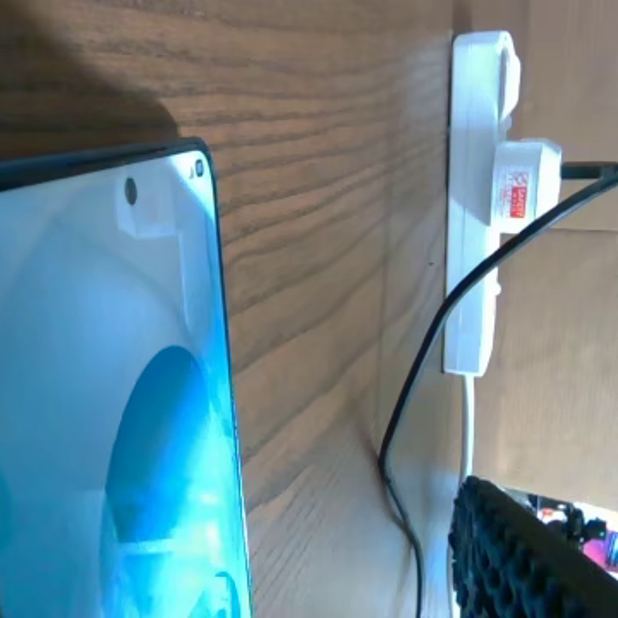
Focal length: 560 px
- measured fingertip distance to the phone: 5.2 centimeters
